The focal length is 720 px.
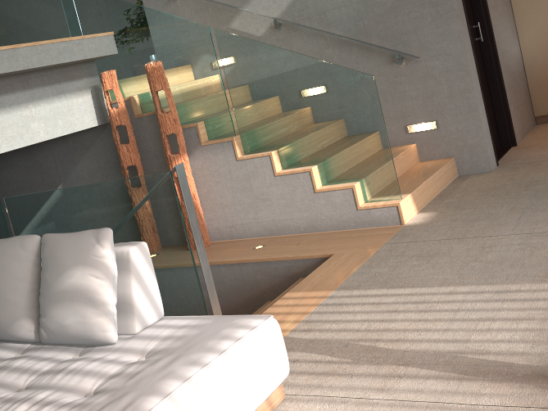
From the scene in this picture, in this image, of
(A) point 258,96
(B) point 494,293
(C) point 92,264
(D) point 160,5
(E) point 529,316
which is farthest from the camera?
(D) point 160,5

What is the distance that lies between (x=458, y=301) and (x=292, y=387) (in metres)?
1.03

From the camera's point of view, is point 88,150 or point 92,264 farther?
point 88,150

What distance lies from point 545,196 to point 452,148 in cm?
137

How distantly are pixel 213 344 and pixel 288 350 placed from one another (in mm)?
874

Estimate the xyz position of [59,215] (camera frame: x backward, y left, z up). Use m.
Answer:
(-4.17, 1.24, -0.06)

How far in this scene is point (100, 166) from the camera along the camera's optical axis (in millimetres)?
6723

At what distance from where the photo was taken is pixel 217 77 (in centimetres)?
590

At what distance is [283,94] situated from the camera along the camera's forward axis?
564 centimetres

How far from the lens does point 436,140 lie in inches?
257

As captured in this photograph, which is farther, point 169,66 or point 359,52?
point 359,52

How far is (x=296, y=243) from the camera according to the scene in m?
5.58

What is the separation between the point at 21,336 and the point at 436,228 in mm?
2889

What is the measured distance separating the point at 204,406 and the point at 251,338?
381 mm

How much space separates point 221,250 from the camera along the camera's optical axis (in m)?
5.94

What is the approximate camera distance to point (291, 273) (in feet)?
17.5

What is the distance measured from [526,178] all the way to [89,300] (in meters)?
3.94

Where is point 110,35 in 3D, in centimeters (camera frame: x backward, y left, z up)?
(-617, 142, 148)

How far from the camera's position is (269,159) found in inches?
228

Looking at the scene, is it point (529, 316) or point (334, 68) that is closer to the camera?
point (529, 316)

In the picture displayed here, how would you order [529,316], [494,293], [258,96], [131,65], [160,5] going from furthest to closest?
[160,5], [131,65], [258,96], [494,293], [529,316]

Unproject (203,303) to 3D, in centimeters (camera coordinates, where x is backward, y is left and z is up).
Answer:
(-381, 37, -50)

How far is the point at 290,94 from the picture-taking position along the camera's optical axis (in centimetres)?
561
